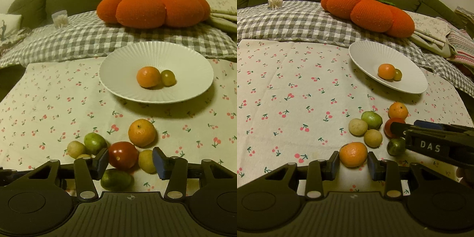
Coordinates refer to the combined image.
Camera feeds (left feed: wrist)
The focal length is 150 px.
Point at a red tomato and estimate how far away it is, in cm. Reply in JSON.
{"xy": [123, 154], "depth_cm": 16.3}
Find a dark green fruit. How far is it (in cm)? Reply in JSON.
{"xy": [115, 179], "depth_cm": 15.1}
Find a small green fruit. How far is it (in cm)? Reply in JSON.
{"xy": [168, 77], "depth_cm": 25.5}
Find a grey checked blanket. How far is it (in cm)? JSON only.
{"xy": [83, 37], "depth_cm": 37.7}
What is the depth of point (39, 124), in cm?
24.7
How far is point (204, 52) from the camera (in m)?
0.308
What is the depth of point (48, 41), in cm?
40.3
